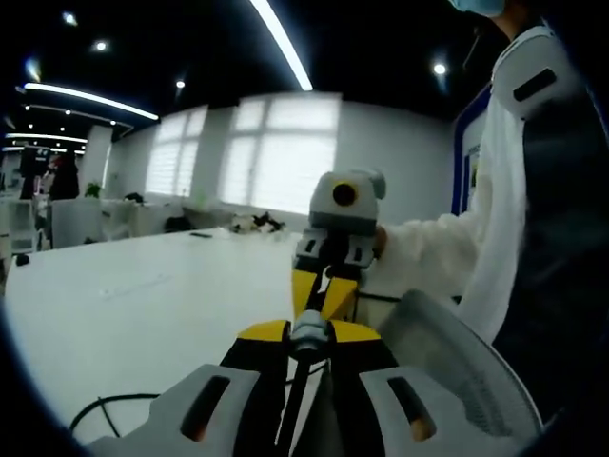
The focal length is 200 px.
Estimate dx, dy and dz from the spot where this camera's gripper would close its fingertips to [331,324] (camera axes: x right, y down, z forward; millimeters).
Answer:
(10, -7, -14)

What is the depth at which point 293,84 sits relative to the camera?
2429mm

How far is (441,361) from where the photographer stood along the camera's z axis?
14.3 cm

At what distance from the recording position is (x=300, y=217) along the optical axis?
101.80 inches

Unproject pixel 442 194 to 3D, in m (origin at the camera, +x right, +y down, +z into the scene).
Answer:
(1.731, -0.460, 2.143)

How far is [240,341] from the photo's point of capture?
0.253 ft

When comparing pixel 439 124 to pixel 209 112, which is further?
pixel 209 112

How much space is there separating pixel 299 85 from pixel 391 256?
3060 millimetres

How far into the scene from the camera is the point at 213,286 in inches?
24.24

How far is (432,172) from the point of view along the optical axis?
214.9 cm

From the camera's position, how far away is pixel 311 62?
1966 mm

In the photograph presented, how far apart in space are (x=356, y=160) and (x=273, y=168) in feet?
3.587

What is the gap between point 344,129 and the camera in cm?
235.3

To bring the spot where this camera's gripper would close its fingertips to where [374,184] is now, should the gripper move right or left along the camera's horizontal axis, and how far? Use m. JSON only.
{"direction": "right", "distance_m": 0.074}

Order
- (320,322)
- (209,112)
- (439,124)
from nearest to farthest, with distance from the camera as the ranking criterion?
1. (320,322)
2. (439,124)
3. (209,112)

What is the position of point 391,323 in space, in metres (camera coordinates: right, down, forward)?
(0.125, 0.137, 0.258)

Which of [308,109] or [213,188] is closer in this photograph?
[308,109]

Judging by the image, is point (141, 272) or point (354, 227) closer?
point (354, 227)

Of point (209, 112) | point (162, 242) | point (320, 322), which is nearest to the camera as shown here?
point (320, 322)

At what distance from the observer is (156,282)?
20.41 inches

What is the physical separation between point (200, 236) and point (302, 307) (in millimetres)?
1370

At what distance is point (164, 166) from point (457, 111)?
4896 millimetres

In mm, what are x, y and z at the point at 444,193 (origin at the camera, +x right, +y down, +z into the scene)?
(1775, -474, 2131)

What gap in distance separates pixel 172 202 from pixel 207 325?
341.1 cm

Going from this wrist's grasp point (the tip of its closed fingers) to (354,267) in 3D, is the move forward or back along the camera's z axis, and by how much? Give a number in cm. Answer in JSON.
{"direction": "forward", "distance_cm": 5.8}

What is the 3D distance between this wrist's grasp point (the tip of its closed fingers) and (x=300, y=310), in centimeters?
1.9

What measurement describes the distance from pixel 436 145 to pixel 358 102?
1196mm
